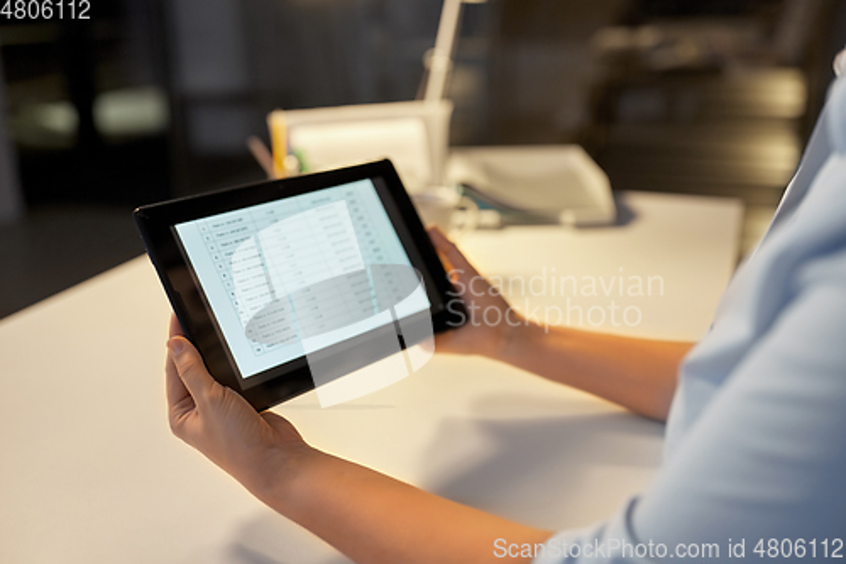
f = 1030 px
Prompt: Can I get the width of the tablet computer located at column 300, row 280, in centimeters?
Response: About 24 centimeters, judging by the image.

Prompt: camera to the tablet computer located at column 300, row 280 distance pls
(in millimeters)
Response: Close to 848 millimeters.

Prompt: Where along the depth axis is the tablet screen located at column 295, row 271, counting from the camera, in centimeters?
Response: 85 centimeters or so.

